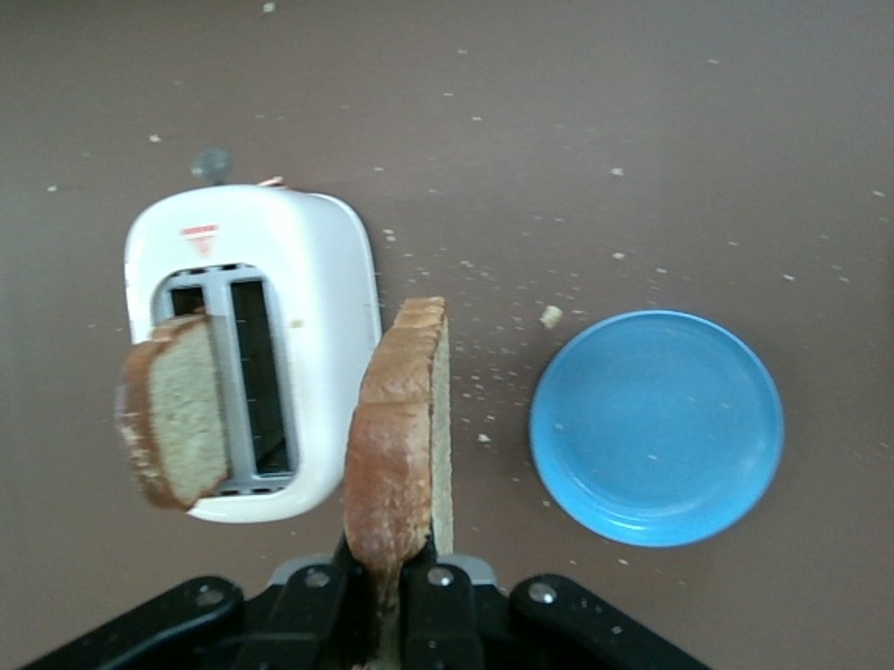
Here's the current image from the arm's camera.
teleop here, will the blue plate at (659, 427) fit between the pads at 100 mm open? Yes or no? No.
